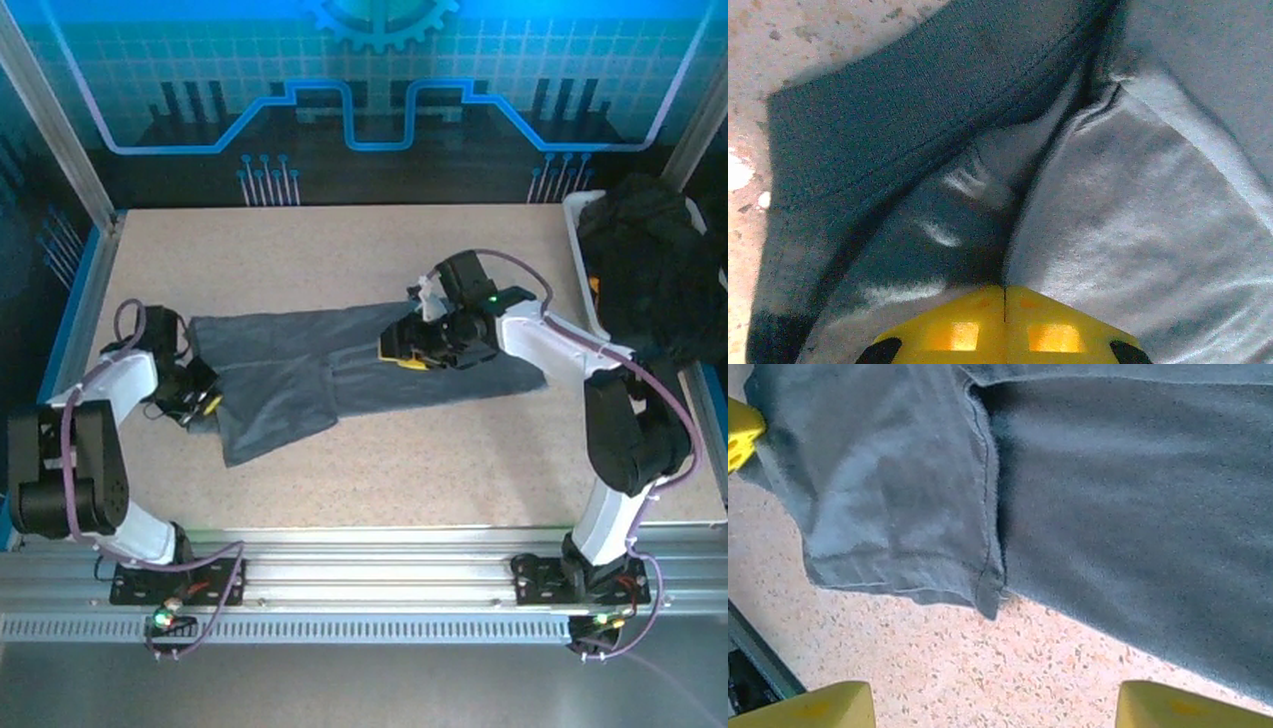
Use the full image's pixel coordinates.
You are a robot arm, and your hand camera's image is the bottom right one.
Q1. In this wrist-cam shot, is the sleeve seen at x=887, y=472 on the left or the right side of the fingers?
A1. left

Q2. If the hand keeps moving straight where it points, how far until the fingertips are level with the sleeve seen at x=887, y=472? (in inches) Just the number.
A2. 8.2

